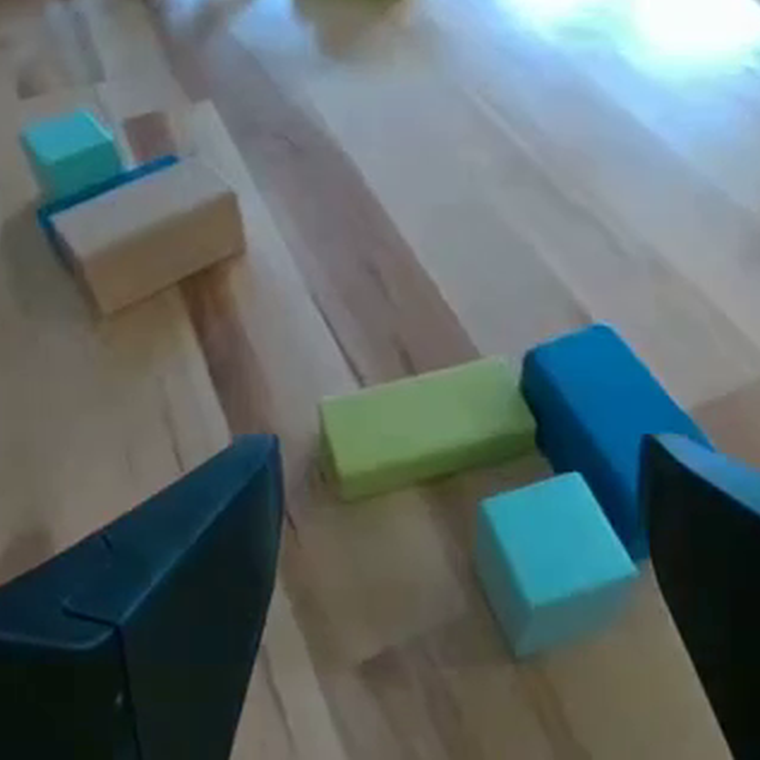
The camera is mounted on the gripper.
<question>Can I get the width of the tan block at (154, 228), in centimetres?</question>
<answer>3.8 centimetres</answer>
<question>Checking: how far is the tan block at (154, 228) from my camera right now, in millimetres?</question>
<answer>272 millimetres</answer>
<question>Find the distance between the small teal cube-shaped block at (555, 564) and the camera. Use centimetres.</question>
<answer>18.5 centimetres</answer>
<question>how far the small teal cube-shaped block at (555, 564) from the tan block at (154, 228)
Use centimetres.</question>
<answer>17.5 centimetres</answer>
